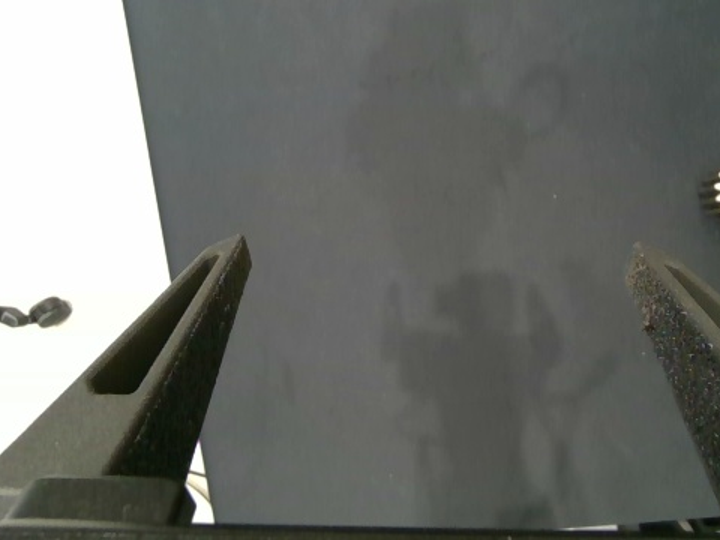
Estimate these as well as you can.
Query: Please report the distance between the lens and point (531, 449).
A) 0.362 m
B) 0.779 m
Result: A)
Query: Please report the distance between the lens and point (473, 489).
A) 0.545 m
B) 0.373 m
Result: B)
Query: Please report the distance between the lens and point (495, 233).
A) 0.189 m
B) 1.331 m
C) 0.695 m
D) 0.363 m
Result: D)
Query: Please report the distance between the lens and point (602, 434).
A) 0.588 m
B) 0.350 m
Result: B)
